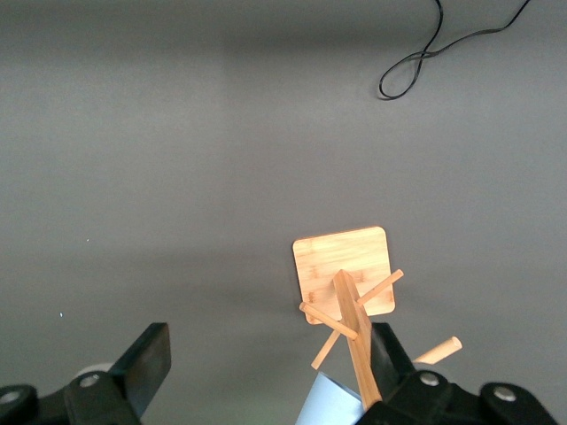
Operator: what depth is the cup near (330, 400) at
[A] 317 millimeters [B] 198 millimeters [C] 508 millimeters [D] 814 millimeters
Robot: [A] 317 millimeters
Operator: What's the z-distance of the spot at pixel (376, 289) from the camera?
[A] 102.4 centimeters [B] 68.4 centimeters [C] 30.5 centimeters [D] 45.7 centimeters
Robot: [D] 45.7 centimeters
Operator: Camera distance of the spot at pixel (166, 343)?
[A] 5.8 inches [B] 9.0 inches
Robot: [A] 5.8 inches
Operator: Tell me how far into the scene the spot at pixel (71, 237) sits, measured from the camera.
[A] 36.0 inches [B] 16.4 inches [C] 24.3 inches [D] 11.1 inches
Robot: [C] 24.3 inches
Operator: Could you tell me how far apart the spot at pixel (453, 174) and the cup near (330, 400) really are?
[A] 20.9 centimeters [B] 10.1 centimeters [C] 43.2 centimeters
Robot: [C] 43.2 centimeters
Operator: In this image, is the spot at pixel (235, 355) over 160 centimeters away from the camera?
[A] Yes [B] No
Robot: [B] No
